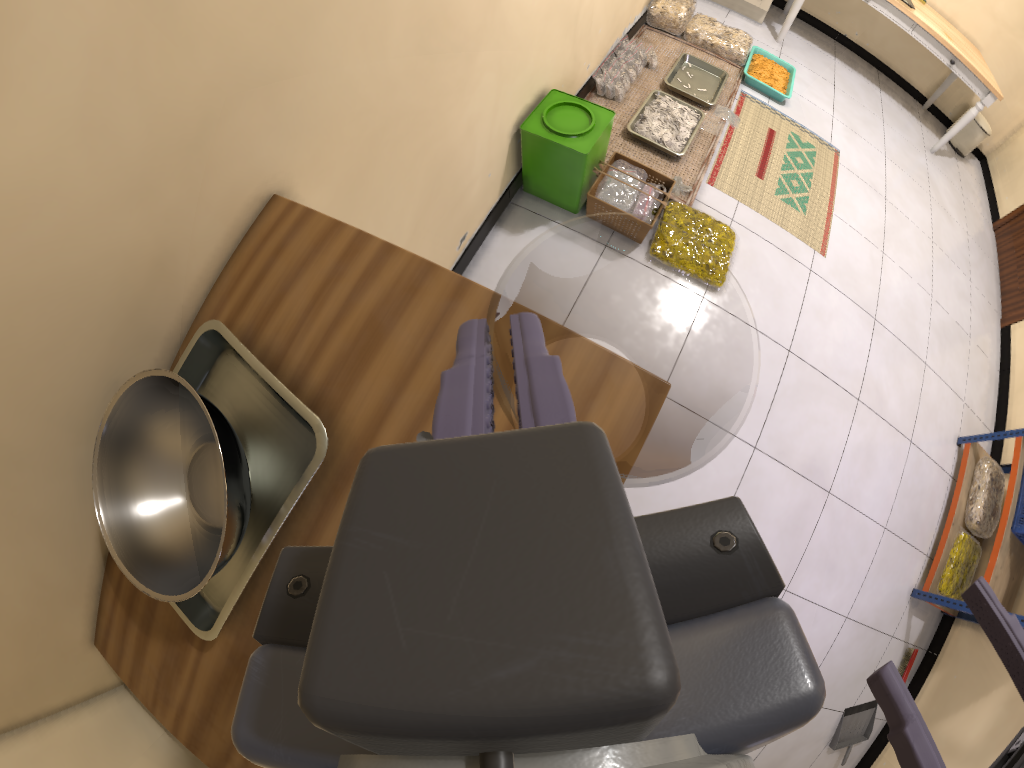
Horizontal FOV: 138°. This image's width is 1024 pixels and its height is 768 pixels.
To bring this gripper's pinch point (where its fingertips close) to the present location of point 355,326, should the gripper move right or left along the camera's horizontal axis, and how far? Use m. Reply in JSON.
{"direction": "left", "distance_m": 0.184}

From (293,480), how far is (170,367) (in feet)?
0.959

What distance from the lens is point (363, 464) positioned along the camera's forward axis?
4.9 cm

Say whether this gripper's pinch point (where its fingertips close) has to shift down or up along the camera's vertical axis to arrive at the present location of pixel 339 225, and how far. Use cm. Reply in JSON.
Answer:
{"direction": "up", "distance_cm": 19.4}

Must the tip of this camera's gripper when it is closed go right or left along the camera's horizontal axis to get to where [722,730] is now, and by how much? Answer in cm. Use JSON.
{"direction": "right", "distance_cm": 2.8}

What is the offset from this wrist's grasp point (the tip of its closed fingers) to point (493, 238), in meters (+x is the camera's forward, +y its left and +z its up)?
(1.307, 0.063, 0.508)

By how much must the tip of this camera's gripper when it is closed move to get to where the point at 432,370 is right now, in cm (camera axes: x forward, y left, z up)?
(30.2, 8.5, -0.4)

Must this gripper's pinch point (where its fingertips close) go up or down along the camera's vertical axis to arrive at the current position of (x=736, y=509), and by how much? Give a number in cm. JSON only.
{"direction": "down", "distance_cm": 4.0}

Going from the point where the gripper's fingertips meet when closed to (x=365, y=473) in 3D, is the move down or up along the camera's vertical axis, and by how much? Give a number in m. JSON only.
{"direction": "down", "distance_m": 0.030}

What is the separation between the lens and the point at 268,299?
49.8 centimetres

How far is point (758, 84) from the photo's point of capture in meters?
1.552

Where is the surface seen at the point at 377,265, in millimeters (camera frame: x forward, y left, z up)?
(497, 168, 148)

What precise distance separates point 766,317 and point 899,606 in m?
1.472

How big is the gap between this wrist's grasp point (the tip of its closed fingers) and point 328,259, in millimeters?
434

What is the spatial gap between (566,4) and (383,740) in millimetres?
1528

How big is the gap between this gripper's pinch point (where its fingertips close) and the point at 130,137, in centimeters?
49.1

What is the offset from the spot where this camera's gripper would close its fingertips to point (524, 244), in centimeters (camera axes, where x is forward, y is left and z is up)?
(129.7, -4.9, 48.1)

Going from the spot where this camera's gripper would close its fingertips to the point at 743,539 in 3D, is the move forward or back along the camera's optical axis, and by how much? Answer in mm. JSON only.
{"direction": "back", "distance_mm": 113}

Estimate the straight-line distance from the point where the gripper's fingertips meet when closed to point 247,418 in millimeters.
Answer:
453

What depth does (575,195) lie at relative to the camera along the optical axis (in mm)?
1366
